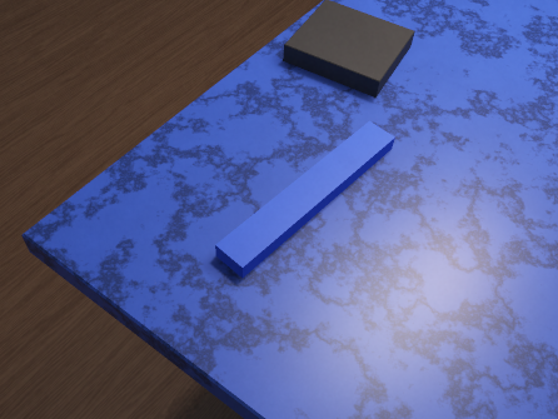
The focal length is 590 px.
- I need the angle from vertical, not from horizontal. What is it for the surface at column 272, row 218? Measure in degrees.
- 90 degrees
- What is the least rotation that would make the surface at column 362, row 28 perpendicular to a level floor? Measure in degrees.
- 90 degrees
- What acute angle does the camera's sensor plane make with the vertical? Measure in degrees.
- 52 degrees
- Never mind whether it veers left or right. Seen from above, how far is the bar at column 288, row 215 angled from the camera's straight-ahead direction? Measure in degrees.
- 39 degrees
